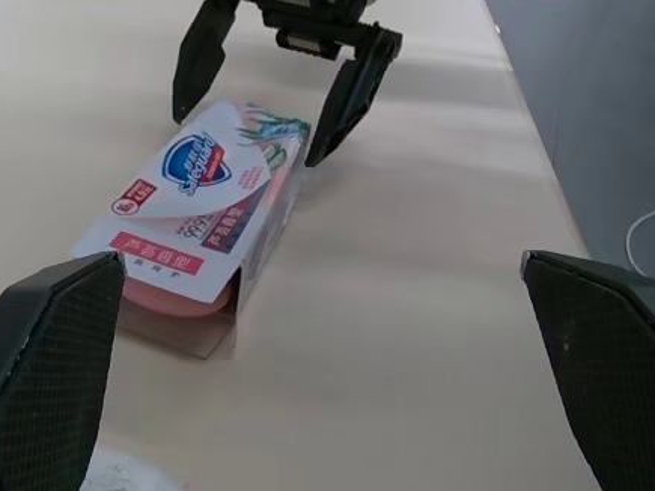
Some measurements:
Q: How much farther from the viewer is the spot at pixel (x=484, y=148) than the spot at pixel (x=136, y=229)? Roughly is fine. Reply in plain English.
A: My estimate is 13 cm.
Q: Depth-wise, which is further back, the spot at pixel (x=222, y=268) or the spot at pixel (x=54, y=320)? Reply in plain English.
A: The spot at pixel (x=222, y=268) is further.
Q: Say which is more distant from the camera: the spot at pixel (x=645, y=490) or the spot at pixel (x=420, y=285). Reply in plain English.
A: The spot at pixel (x=420, y=285) is the farther one.
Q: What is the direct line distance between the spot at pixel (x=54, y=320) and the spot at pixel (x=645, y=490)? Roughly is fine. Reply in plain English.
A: Straight line: 7 cm.
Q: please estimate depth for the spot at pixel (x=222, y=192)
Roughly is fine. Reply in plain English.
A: Roughly 24 cm.
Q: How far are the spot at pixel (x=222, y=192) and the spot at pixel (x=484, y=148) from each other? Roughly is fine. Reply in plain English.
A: Somewhere around 18 cm.
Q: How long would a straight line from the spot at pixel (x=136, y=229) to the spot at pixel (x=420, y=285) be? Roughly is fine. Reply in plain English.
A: Estimated: 12 cm.
